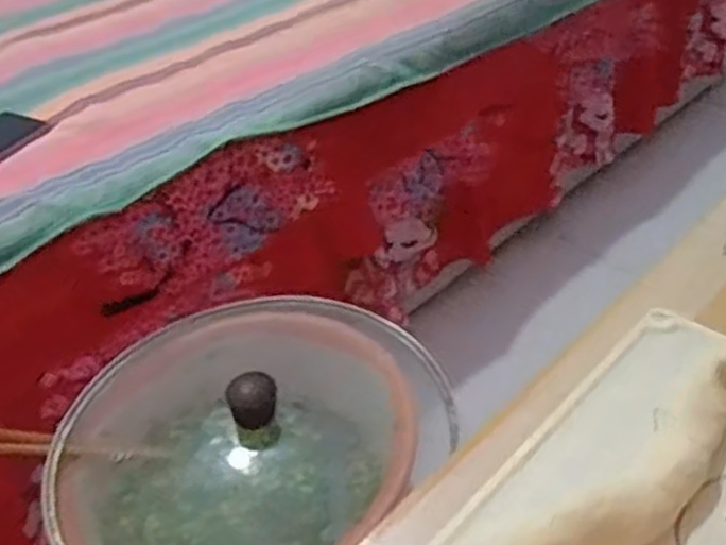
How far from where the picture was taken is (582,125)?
1462mm

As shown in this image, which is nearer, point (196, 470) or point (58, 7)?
point (196, 470)

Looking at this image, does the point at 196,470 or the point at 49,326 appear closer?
the point at 196,470

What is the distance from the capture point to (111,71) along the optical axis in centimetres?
109.4

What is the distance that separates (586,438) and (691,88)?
4.539ft

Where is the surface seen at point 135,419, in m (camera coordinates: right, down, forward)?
(-0.200, 0.128, 0.786)

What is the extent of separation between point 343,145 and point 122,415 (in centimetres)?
47.7

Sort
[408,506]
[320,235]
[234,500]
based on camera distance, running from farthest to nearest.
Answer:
[320,235]
[234,500]
[408,506]

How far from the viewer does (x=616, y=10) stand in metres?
1.38

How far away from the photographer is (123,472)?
75.6 cm

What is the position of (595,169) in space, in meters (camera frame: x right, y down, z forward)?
(0.439, -0.194, 1.536)

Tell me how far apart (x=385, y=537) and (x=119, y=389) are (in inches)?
14.11

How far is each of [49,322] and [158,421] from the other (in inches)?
8.04

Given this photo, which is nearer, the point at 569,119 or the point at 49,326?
the point at 49,326

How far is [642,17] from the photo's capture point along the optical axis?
56.80 inches

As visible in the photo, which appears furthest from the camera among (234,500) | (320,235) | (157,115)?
(320,235)

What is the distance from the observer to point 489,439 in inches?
20.99

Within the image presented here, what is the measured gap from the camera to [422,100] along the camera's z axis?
116.4 centimetres

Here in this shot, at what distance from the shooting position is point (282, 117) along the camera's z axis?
1057 mm

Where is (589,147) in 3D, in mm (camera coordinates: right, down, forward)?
(416, -230, 1494)

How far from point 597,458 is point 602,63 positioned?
1.06 metres

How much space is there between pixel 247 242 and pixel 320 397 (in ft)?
0.90

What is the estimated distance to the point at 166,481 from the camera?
763 millimetres
